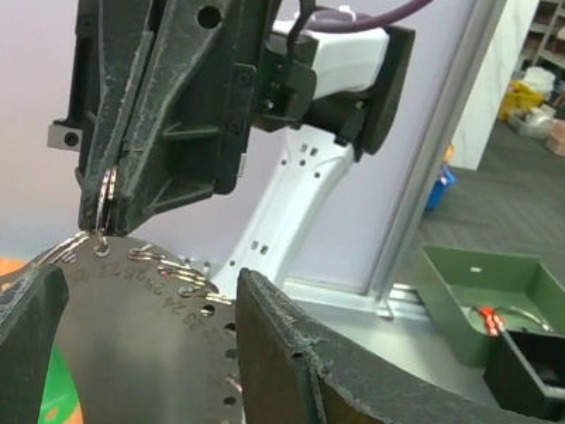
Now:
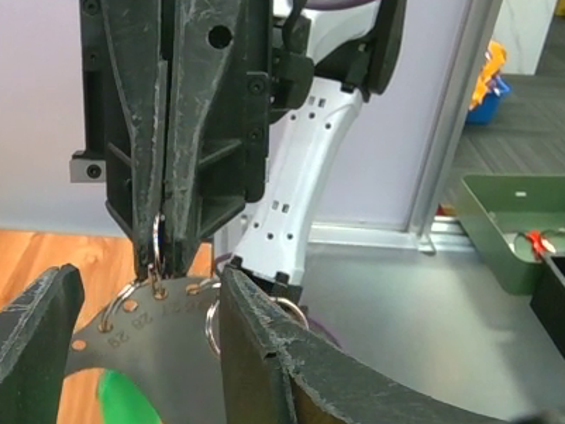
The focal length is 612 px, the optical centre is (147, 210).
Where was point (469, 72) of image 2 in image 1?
[437, 150]
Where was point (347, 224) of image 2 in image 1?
[308, 282]
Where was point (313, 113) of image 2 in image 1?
[304, 160]
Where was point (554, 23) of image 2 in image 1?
[496, 125]
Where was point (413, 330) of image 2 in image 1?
hidden
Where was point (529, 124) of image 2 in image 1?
[470, 215]
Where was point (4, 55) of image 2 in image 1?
out of view
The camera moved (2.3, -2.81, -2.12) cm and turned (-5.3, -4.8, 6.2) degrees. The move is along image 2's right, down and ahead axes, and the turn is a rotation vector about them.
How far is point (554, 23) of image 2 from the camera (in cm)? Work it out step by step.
Same point in image 1: (496, 125)
Lens distortion: small
Without the rotation = (496, 125) rotated by (5.3, 4.8, -6.2) degrees = (560, 17)
Shift in x = 560 − 554 = 6 px, too small to triangulate
Depth ≈ 459.8 cm
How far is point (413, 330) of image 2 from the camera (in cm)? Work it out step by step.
Same point in image 1: hidden, so can't triangulate
Depth ≈ 73.2 cm
